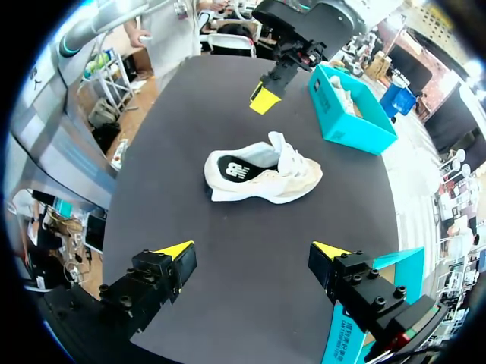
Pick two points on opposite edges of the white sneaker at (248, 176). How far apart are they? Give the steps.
Physical size ≈ 22.0 cm
Edges: (212, 189), (305, 158)
Apparent size = √((305 - 212)² + (189 - 158)²) = 98 px
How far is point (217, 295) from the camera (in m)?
0.291
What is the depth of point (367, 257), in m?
0.066
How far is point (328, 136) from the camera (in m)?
0.481
